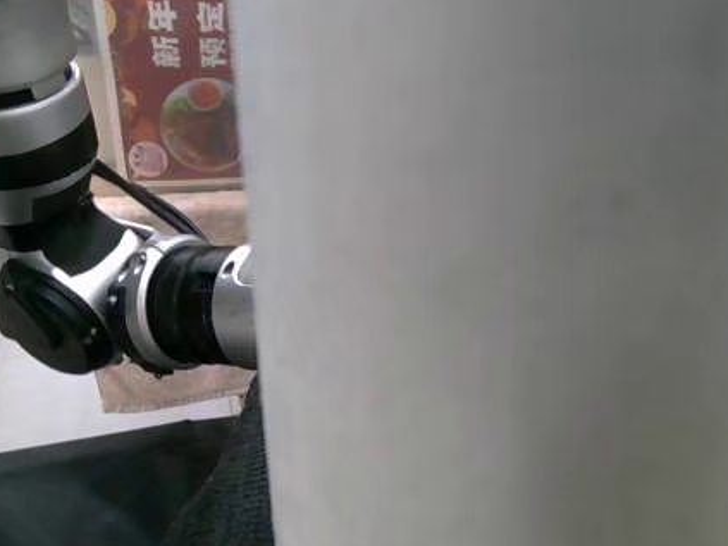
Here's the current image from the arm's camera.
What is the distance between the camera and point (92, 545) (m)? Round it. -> 0.30 metres
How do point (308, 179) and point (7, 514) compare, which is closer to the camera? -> point (308, 179)
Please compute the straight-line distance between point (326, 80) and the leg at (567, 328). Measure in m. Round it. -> 0.02 metres
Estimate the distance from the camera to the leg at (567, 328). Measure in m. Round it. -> 0.04 metres
